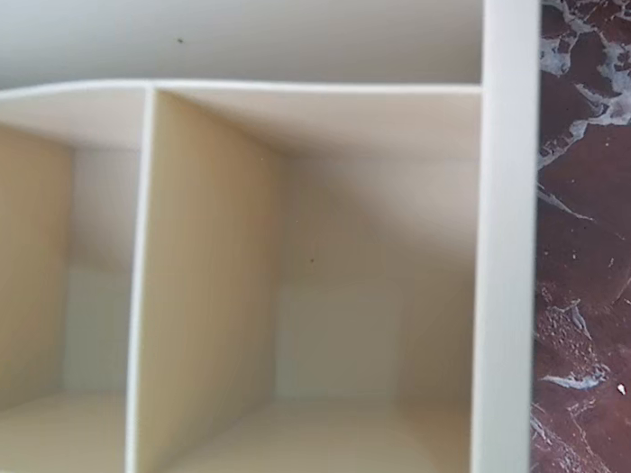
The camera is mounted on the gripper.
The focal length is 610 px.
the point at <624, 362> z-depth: 327 millimeters
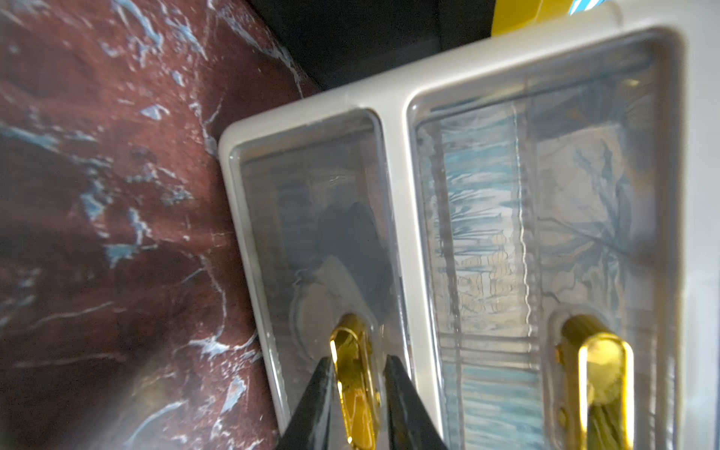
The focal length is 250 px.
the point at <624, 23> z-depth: 66 millimeters
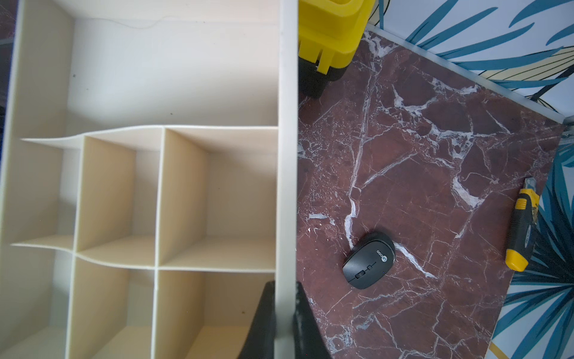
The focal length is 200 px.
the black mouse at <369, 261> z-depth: 334 millimeters
